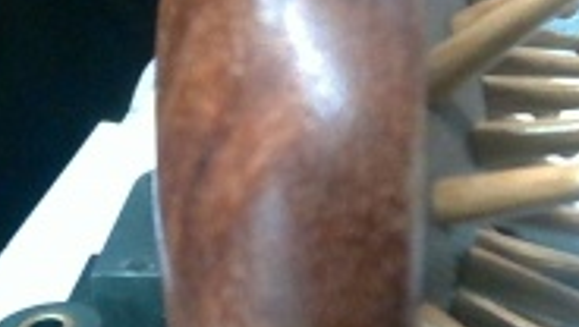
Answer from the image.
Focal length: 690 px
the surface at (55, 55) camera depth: 1193 millimeters
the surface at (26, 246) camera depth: 482 millimeters
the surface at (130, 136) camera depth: 517 millimeters
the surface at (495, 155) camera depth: 71 millimeters
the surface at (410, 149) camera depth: 52 millimeters
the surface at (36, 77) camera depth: 1174 millimeters
